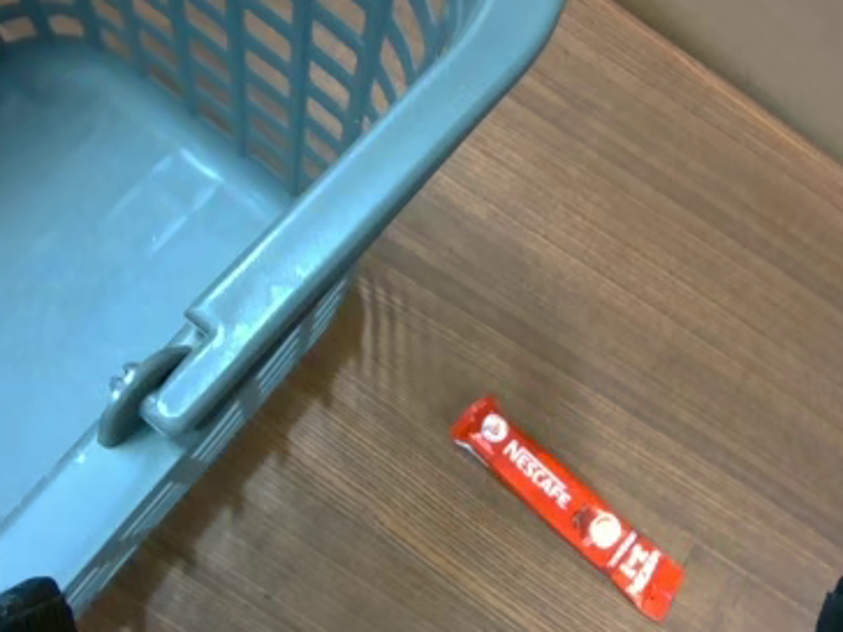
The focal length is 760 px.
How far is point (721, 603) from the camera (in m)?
0.429
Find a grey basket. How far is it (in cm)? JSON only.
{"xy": [75, 142], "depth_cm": 41.7}
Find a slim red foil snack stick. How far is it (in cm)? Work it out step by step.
Position in the image: (642, 570)
Edges: (466, 410), (673, 599)
Size in the image = √((673 − 466)² + (599 − 410)²) = 280 px
True size ≈ 15.8 cm
Distance = focal length × true size ÷ size in the image = 760 × 15.8 ÷ 280 = 42.9 cm
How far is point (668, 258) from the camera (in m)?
0.482
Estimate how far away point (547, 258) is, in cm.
47.0
